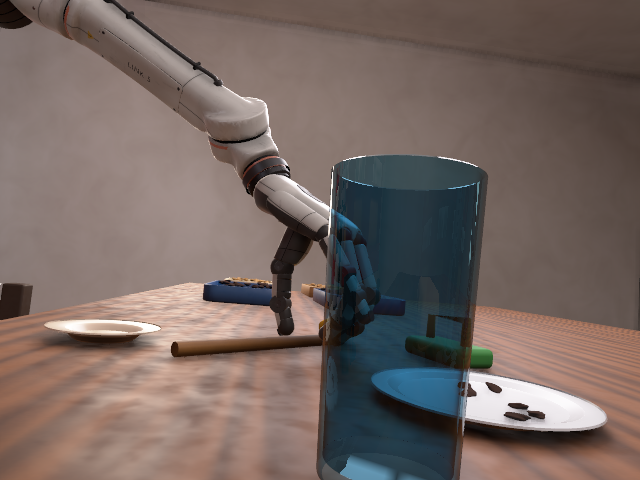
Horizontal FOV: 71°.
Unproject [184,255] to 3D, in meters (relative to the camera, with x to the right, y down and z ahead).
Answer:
(-1.222, 0.140, 4.072)

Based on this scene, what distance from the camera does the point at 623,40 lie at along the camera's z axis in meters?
4.15

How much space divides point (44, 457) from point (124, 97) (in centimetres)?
443.5

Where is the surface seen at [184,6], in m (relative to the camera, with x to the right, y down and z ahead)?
(-1.264, -2.178, 4.211)

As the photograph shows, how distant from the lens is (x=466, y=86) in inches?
179.16

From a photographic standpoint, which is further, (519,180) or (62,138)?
(519,180)

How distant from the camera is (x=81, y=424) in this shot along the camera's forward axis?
25.6 cm

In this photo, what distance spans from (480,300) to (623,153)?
2.23m

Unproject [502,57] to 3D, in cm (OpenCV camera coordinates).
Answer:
(187.0, -187.0, 462.5)

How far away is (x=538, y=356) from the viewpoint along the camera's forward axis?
0.69 m

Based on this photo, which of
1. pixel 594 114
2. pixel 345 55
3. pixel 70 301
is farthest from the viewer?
pixel 594 114

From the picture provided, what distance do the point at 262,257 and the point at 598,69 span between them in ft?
13.08

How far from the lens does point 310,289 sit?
181.1cm

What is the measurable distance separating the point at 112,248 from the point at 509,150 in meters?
3.92

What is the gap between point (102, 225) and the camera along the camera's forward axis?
3993 millimetres

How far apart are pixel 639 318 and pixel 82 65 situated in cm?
593.7

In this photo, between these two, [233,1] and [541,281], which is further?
[541,281]

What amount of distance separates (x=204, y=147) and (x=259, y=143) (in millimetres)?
3765

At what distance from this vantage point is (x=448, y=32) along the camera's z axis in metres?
4.26

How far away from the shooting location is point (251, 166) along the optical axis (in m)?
0.58

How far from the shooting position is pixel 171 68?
60.3 cm

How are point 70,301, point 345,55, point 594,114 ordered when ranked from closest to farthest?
1. point 70,301
2. point 345,55
3. point 594,114
